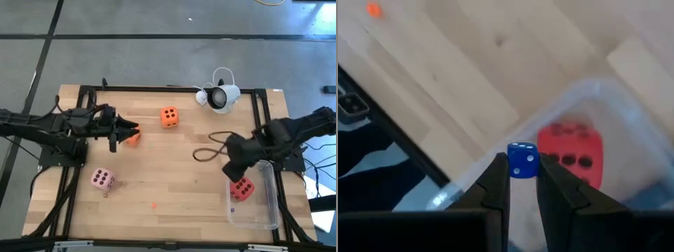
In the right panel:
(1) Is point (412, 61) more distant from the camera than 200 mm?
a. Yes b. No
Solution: a. Yes
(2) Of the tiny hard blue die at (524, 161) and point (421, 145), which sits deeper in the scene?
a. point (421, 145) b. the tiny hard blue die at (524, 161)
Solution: a. point (421, 145)
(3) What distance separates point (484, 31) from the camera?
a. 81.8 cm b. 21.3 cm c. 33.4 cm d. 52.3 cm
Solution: c. 33.4 cm
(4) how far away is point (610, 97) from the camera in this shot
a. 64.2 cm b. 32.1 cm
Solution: b. 32.1 cm
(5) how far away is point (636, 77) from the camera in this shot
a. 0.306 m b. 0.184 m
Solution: a. 0.306 m
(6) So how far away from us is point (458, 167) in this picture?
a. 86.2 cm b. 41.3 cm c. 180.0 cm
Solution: b. 41.3 cm
